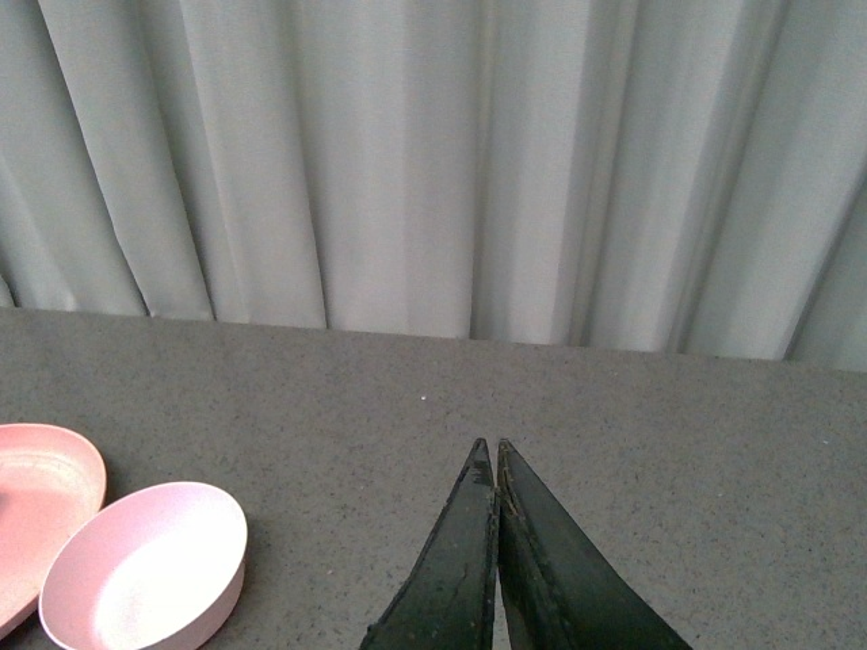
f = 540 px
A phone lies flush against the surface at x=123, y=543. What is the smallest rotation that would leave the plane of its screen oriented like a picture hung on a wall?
31 deg
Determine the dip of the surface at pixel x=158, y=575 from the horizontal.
10 deg
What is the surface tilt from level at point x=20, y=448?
47 deg
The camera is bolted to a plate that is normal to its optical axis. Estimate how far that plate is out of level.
58 deg
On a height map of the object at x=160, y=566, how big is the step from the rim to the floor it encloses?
1.6 inches
